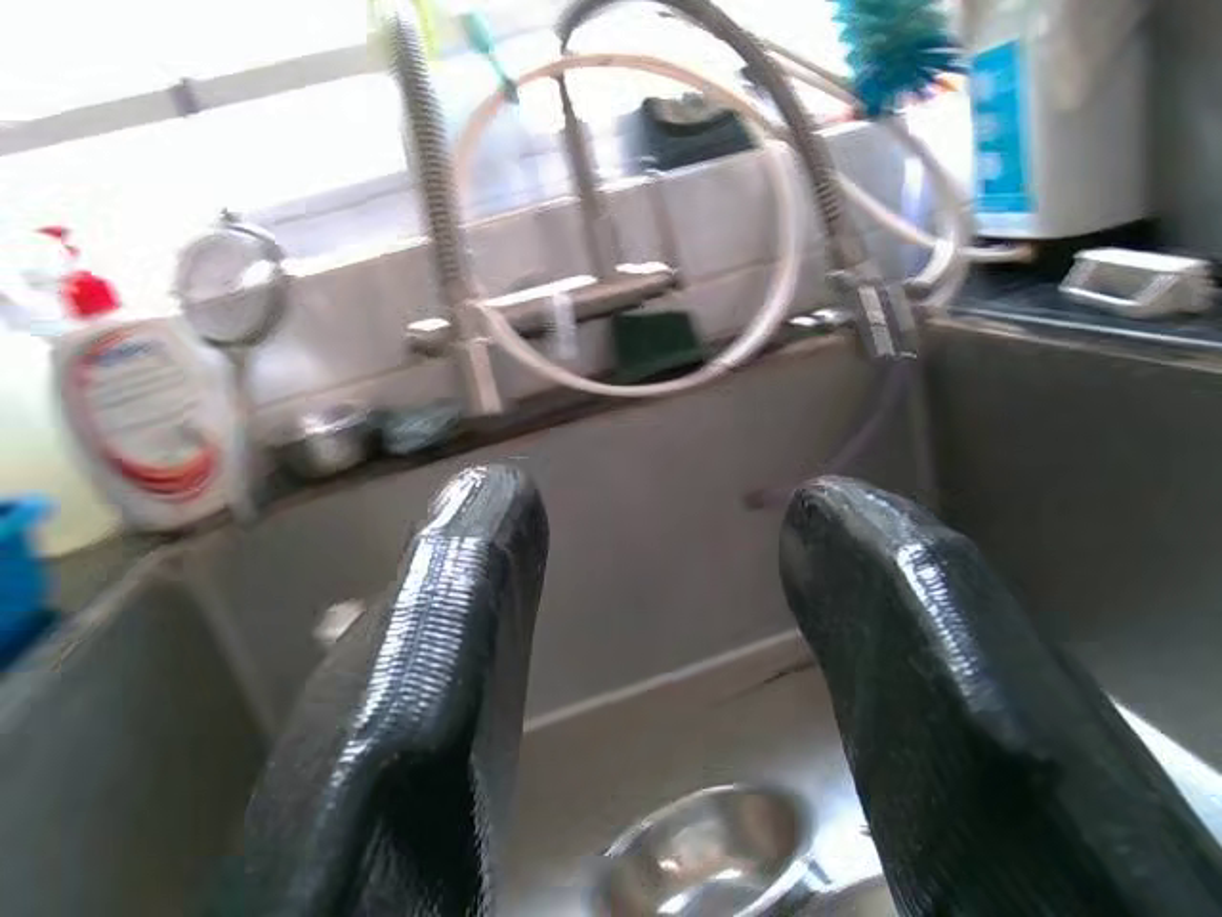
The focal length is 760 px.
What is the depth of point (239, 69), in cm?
47.3
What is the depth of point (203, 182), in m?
0.489
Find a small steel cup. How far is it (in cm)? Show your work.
Position in the image: (711, 875)
Opposite edges: (608, 849), (806, 849)
Apparent size = 806 - 608 = 198 px
Real size ~ 10.2 cm
Distance = focal length * real size / apparent size = 760 * 10.2 / 198 = 39.2 cm
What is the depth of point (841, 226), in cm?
39.4
